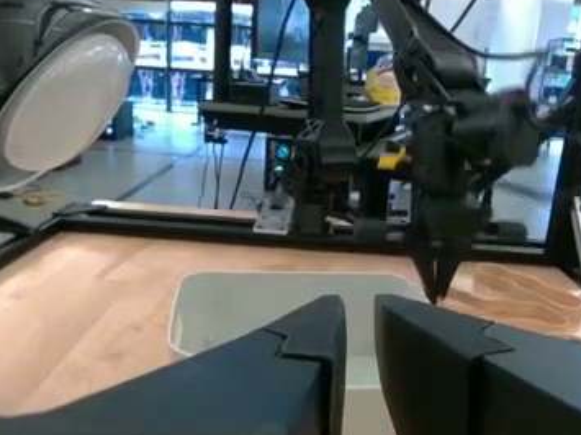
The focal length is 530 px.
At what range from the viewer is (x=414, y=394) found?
0.078 m

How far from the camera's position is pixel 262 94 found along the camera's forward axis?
4.529ft

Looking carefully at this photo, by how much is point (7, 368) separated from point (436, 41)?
50.6 centimetres

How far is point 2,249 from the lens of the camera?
2.182 ft

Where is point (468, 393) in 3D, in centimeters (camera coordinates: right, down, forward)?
(2.1, 2.1, 6.3)

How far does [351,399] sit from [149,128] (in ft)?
15.052

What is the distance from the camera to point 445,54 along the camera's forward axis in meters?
0.544

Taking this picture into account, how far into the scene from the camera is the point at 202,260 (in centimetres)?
69.9

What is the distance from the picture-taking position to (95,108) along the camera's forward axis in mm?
322

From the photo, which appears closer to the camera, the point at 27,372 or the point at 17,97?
the point at 17,97

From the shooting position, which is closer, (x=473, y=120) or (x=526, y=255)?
(x=473, y=120)

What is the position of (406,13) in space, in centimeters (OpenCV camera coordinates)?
(12.5, -21.8, 56.5)

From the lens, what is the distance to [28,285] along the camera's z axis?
1.958 ft

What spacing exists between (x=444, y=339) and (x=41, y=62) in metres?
0.269

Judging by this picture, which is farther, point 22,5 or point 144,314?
point 144,314

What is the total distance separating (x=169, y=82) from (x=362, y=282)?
4.396 m

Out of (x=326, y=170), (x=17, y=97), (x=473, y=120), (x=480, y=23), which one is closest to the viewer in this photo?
(x=17, y=97)

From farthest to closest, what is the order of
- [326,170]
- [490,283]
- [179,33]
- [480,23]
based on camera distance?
1. [179,33]
2. [480,23]
3. [326,170]
4. [490,283]

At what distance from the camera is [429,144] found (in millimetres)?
532

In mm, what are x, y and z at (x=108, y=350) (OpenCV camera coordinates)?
(-160, 118, 471)

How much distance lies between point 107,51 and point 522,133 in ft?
1.231

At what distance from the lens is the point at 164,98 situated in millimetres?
4629

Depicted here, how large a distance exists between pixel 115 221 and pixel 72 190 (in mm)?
3019
